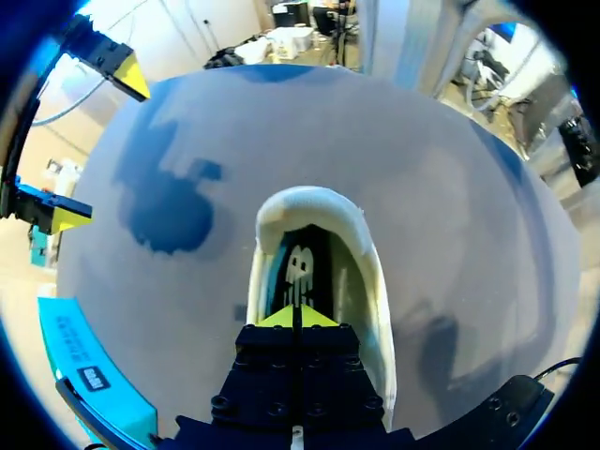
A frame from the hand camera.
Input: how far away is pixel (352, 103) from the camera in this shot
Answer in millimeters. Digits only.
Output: 226
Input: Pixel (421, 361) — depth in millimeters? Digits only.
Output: 142
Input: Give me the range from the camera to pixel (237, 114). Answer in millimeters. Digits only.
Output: 245
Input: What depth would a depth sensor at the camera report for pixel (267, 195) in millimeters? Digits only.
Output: 206
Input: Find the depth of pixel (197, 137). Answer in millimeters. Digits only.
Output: 246
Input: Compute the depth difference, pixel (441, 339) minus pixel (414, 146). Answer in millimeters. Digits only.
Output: -55
